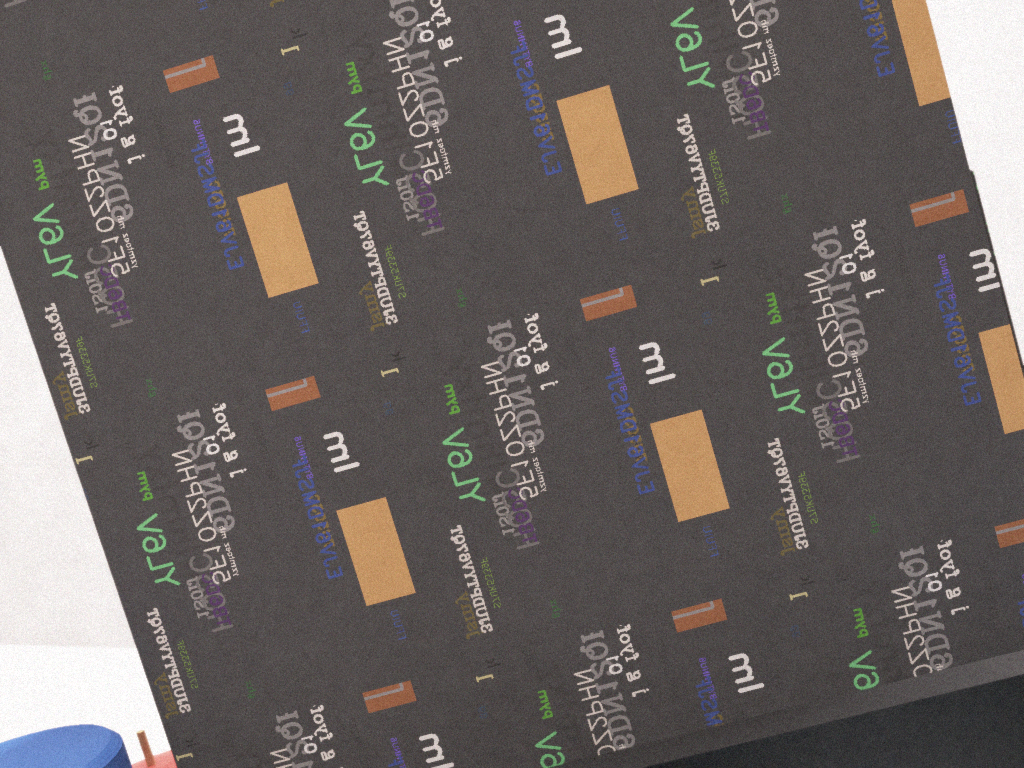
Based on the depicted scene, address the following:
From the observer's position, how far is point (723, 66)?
337 millimetres

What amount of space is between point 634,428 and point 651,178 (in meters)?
0.051

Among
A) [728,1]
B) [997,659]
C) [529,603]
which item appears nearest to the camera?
[997,659]

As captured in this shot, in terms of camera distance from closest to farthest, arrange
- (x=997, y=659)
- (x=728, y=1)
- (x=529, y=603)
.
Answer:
(x=997, y=659)
(x=728, y=1)
(x=529, y=603)

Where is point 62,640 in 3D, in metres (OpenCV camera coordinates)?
(-0.862, 0.492, 3.260)

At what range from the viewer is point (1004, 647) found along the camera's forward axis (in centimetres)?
35.2

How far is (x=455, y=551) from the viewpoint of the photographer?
0.357 m

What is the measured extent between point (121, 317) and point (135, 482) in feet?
0.116

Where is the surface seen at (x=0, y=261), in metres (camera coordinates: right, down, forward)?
(-0.951, -0.228, 3.162)

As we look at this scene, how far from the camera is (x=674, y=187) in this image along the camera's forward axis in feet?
1.121

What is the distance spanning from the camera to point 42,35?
347mm

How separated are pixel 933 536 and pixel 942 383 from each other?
0.032 metres

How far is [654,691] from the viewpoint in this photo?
35.9cm

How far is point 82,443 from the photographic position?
14.17 inches

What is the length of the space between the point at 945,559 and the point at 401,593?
0.372 ft

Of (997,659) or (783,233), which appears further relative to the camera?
(783,233)

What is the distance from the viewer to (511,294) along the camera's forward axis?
1.141 ft

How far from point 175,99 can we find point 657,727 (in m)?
0.165

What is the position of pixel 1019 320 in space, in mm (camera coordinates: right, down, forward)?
(958, -120, 3209)

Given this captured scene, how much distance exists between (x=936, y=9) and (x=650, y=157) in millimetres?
2959

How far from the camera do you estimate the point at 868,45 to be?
334 millimetres

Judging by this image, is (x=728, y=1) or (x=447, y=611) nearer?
(x=728, y=1)

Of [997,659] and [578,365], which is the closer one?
[997,659]
